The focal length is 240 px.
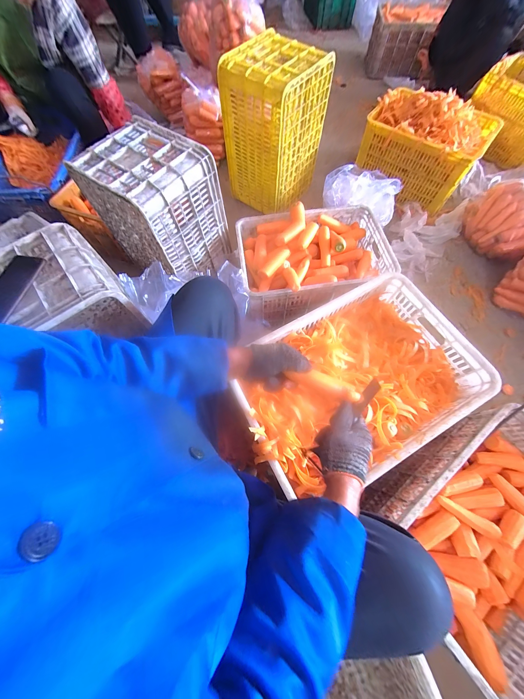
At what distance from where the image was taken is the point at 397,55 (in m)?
1.775

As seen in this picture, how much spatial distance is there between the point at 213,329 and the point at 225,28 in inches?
63.22

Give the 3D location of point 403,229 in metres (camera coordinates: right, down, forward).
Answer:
(0.734, -0.622, 1.227)

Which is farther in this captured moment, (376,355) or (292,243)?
(292,243)

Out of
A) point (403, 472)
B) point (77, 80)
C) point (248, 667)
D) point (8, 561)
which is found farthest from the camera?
point (77, 80)

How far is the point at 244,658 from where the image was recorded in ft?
0.756

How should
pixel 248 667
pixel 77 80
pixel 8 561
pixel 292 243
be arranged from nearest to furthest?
1. pixel 8 561
2. pixel 248 667
3. pixel 292 243
4. pixel 77 80

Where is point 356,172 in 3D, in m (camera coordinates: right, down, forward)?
(0.377, -0.704, 0.946)

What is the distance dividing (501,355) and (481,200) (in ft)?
2.497

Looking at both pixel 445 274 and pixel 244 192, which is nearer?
pixel 445 274

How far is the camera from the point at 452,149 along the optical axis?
104.8 cm

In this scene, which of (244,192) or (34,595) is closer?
(34,595)

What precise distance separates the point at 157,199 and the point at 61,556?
2.434ft

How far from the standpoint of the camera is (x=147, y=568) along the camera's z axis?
0.562 feet

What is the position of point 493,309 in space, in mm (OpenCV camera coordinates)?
(1061, -183, 1087)

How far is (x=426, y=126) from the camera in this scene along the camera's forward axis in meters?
1.099

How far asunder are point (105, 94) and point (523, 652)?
2.303 m

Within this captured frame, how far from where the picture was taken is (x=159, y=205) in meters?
0.644

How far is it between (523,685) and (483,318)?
1113 mm

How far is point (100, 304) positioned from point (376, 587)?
972 millimetres

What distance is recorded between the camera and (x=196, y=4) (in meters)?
1.212

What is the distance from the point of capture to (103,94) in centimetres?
109.5

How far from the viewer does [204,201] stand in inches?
29.58
